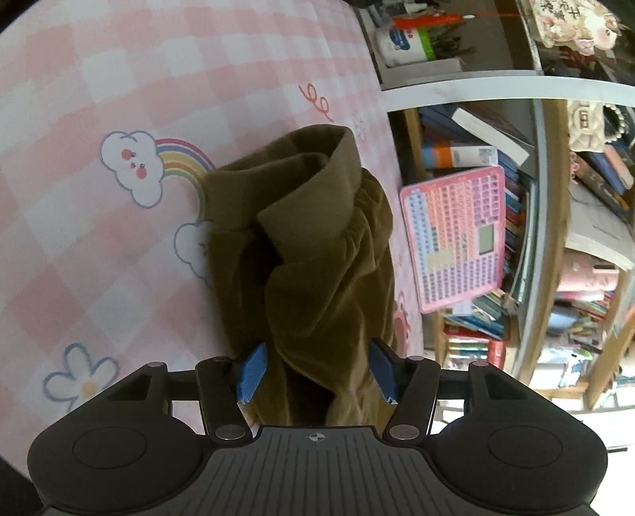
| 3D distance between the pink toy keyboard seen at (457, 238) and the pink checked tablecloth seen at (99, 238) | 56.6 cm |
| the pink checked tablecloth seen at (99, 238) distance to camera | 9.2 cm |
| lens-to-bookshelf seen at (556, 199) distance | 43.1 cm |
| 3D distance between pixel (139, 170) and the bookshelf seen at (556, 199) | 64.0 cm |
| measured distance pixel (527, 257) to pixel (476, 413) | 61.1 cm |
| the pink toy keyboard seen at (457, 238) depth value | 53.1 cm |
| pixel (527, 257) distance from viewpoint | 51.6 cm |
